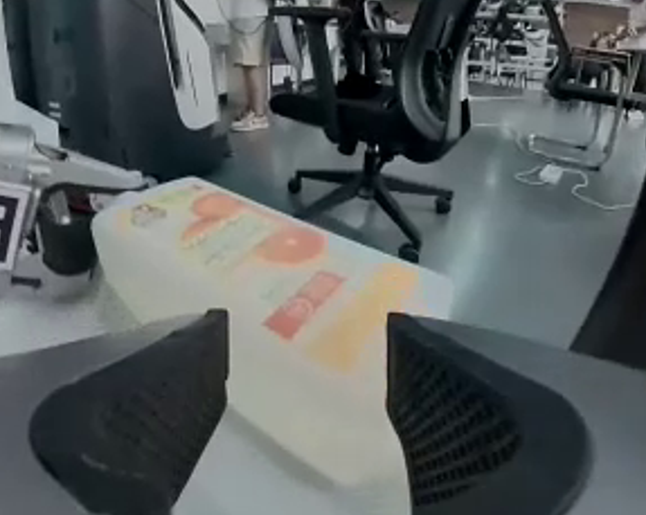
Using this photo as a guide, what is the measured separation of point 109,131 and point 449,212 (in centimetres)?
134.1

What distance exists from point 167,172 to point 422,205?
3.509 ft

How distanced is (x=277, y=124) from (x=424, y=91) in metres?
1.775

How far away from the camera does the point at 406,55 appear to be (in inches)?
28.47

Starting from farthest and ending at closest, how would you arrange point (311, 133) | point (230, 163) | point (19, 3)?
1. point (311, 133)
2. point (230, 163)
3. point (19, 3)

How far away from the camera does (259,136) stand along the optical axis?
2108mm

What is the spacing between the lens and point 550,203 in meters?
1.384

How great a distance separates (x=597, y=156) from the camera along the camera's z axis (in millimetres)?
1887

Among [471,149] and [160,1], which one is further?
[471,149]

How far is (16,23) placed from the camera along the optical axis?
2.816 ft

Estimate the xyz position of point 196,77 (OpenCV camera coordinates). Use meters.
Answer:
(-0.552, -0.755, 1.258)

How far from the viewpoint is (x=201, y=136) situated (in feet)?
4.623

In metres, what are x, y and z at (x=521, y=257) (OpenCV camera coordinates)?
(0.654, 0.028, 1.079)

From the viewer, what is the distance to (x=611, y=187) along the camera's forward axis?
1.491 meters

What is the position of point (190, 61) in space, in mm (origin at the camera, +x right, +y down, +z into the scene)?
(-566, -798, 1192)

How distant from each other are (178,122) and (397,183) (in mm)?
932

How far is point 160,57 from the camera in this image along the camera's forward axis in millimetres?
1057

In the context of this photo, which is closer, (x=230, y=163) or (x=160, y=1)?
(x=160, y=1)

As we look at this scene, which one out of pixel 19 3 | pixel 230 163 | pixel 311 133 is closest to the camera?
pixel 19 3

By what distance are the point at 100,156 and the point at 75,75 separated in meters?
0.316

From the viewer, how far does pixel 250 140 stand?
2027 mm

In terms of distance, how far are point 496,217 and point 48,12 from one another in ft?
6.208

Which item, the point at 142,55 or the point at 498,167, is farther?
the point at 498,167
